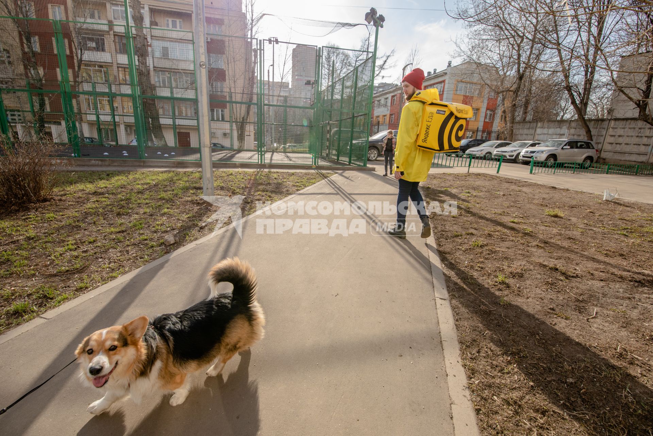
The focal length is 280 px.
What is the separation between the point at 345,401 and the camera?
80.1 inches

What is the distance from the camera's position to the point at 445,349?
2555 millimetres

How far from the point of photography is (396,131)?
21016mm

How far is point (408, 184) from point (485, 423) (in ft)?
11.1

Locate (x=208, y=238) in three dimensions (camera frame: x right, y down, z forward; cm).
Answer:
(-196, 35, 470)

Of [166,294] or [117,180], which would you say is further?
[117,180]

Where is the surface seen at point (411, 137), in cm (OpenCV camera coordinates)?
(128, -121, 428)

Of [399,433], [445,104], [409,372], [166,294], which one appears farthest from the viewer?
[445,104]

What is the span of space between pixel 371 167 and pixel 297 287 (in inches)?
403

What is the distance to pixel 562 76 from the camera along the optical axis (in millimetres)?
20422

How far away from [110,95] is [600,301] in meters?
16.2

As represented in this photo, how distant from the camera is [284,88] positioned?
13.7m

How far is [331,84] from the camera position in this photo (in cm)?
1462

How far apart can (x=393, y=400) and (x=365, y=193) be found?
6.63 metres

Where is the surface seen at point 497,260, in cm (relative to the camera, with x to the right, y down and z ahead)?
(259, 64, 430)

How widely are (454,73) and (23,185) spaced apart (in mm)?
49784

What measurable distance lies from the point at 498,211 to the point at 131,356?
25.4 ft

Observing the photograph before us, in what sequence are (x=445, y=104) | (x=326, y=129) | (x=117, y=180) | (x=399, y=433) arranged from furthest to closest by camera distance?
(x=326, y=129) → (x=117, y=180) → (x=445, y=104) → (x=399, y=433)

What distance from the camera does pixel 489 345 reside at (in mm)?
2566

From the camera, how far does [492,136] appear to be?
44094 mm

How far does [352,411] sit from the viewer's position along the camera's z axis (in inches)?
77.3

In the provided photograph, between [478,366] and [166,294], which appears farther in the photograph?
[166,294]

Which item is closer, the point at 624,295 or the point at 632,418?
the point at 632,418
